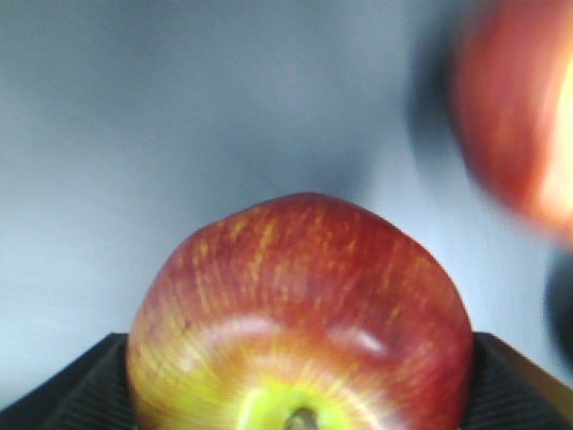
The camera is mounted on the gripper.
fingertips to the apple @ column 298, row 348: Left 1 mm, up 20 mm, back 21 mm.
